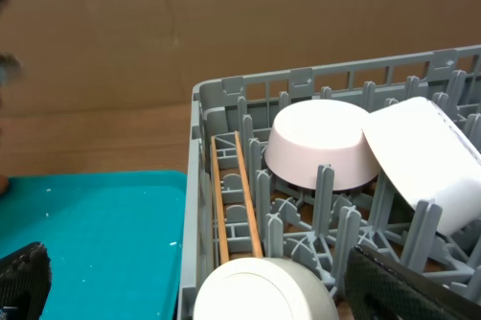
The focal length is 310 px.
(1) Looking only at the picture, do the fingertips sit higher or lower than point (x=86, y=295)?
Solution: higher
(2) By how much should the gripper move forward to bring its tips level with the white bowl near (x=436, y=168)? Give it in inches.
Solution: 4.7 inches
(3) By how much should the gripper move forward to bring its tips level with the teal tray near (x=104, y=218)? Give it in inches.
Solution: 8.9 inches
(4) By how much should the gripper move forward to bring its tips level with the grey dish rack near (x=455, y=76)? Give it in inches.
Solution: 12.4 inches
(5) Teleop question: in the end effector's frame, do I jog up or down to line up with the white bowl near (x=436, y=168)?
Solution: down
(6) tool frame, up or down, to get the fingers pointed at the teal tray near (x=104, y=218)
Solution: down
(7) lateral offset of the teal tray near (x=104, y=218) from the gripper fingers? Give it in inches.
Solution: left 4.3 inches
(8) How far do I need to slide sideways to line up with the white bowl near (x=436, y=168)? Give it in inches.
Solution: right 6.6 inches
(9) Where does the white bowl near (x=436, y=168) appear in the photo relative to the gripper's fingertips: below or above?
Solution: above
